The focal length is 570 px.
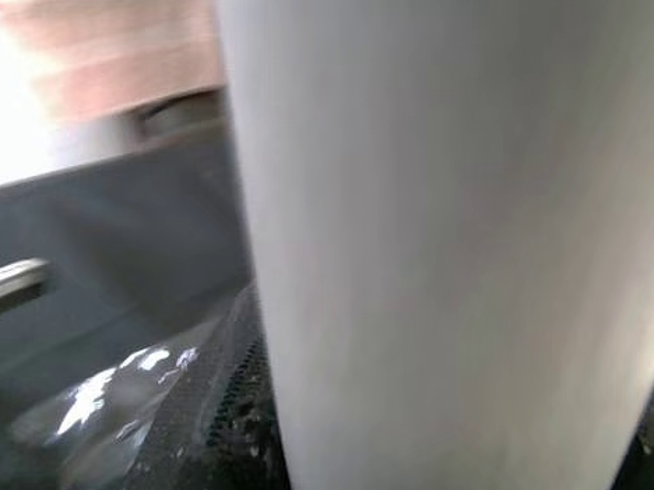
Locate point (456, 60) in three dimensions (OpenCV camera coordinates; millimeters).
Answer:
(10, -15, 44)

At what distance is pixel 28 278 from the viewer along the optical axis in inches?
8.34

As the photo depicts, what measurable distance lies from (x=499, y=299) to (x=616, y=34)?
1.00 inches

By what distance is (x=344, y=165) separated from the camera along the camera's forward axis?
0.052 m

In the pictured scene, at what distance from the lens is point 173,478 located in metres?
0.059

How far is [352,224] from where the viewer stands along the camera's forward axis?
5.4 centimetres

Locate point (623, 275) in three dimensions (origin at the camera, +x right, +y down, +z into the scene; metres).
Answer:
(0.028, 0.003, 0.052)

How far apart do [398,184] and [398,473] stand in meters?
0.030

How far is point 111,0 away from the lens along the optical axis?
86.5cm

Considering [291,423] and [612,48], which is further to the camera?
[291,423]

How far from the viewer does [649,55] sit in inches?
1.61

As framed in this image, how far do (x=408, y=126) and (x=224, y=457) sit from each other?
0.039 meters

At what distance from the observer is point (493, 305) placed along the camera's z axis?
54 millimetres

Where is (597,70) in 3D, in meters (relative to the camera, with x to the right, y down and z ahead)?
(0.021, -0.014, 0.042)

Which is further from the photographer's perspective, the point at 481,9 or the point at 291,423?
the point at 291,423

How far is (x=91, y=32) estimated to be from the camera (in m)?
0.867

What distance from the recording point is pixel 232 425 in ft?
0.205
